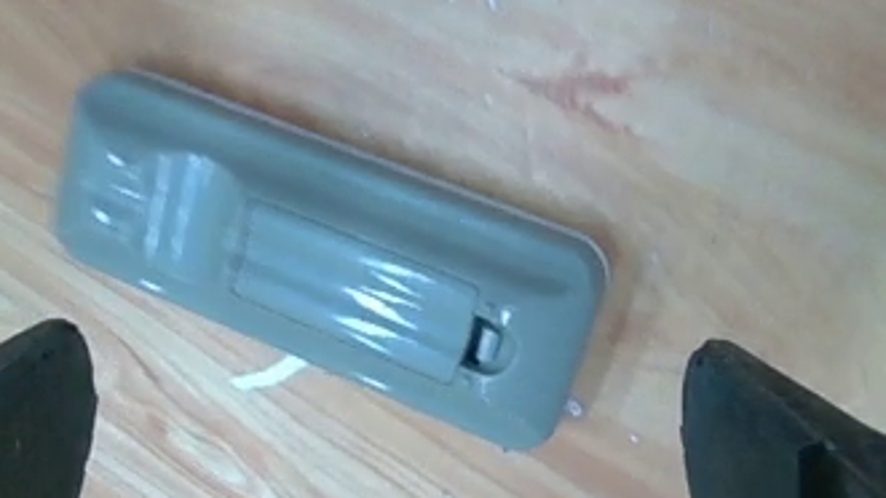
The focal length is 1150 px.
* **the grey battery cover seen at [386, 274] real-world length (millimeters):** 127
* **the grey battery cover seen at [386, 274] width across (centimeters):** 4.9
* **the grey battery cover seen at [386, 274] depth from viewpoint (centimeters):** 24.5
